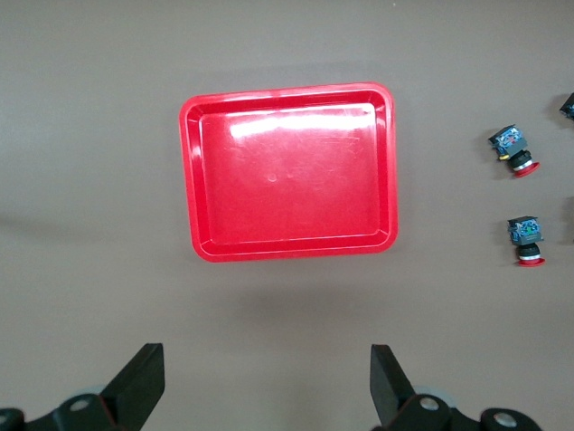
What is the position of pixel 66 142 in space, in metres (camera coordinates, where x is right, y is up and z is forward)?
(-0.381, 0.126, 0.605)

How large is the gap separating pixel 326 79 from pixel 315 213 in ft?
0.72

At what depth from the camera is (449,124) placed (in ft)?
1.85

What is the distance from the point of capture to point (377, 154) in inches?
22.88

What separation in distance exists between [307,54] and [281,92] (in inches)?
2.99

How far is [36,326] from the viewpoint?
2.182 feet

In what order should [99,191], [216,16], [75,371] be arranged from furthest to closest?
[75,371] → [99,191] → [216,16]

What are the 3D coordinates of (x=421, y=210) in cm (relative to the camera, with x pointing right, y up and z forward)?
(22.8, 0.8, 58.9)

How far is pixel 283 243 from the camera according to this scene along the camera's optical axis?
1.995 feet

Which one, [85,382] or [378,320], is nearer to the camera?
[378,320]

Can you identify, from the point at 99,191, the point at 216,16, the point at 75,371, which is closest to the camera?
the point at 216,16

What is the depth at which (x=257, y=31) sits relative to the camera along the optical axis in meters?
0.56

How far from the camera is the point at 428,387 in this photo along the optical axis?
63.1cm

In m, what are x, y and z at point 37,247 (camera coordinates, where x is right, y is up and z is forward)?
(-0.457, -0.059, 0.640)

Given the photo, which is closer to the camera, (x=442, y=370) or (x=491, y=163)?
(x=491, y=163)

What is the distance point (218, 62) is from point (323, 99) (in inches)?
7.14

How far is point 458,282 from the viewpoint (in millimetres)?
609

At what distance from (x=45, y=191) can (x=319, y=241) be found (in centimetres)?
49.4

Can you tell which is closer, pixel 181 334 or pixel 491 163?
pixel 491 163

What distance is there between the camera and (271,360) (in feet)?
2.14

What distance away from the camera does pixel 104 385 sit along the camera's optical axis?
0.67m

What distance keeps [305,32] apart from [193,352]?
595 mm

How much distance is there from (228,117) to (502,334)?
2.024 feet
